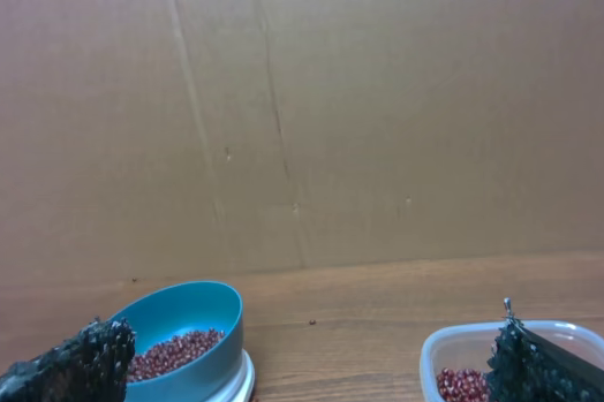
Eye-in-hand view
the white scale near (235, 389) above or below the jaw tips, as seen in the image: Below
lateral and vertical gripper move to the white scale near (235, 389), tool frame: 8.6 cm left, 26.9 cm down
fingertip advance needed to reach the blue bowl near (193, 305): 30.9 cm
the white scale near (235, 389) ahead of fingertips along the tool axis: 20.4 cm
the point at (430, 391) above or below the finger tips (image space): Below
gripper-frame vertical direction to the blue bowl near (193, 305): Down
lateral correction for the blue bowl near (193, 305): Left
